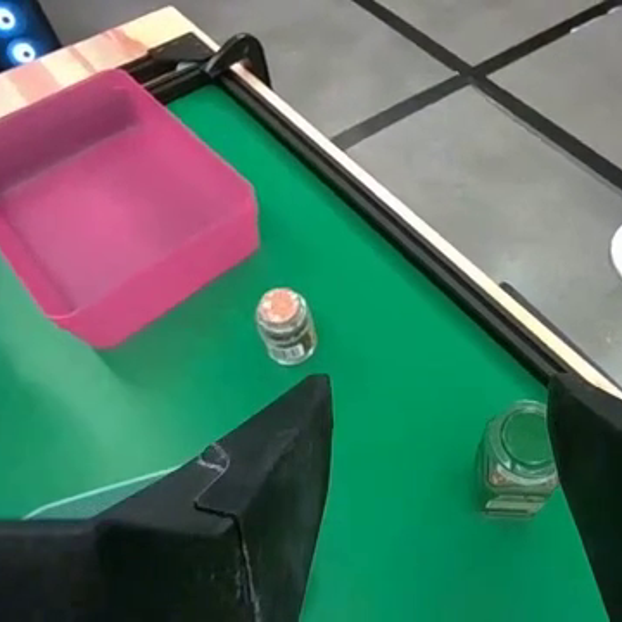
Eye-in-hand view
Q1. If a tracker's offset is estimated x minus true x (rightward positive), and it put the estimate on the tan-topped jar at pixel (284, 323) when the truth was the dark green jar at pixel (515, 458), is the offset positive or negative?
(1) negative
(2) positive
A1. (1)

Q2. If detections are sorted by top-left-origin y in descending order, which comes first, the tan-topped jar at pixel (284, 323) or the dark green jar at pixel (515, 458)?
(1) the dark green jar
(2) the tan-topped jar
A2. (1)

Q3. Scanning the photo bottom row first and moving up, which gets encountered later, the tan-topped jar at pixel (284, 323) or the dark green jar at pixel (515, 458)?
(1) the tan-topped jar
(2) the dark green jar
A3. (1)

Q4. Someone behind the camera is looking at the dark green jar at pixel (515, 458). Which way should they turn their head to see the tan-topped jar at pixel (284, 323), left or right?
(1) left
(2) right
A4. (1)

